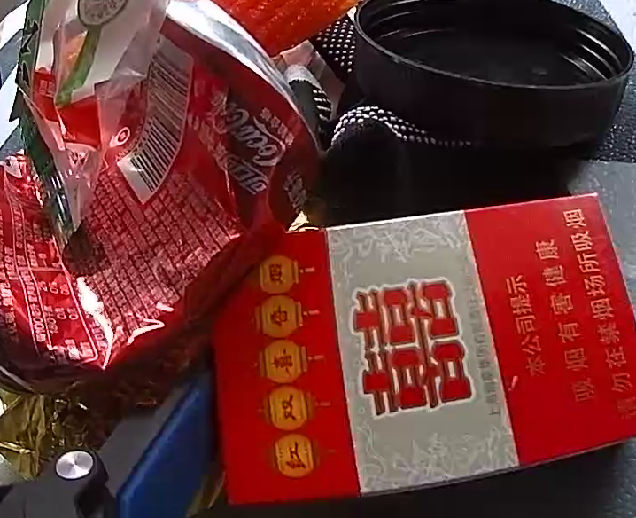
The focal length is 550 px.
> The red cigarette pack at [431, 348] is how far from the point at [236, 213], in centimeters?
4.5cm.
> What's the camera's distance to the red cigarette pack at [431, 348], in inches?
4.0in.
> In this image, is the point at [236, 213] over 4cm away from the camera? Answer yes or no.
Yes.
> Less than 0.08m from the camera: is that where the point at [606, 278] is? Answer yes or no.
No.
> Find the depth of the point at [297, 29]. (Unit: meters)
0.187m.
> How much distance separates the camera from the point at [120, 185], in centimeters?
10.6cm.
